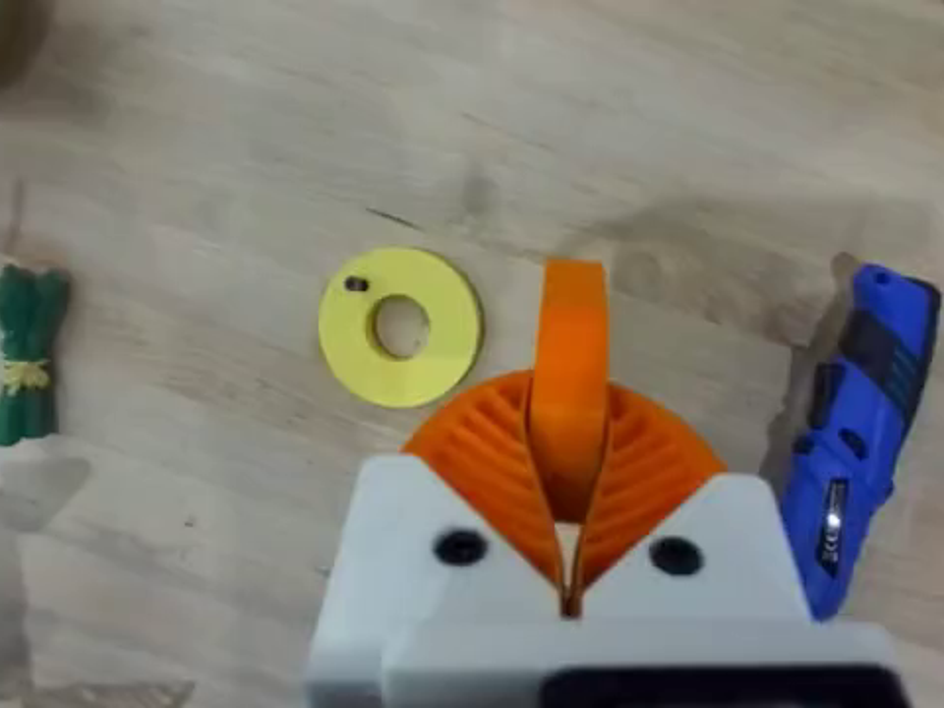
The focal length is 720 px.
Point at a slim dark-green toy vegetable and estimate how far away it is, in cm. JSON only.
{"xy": [28, 354], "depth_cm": 40.8}
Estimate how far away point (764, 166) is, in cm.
39.8
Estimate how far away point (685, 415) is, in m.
0.413
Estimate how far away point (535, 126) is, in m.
0.401
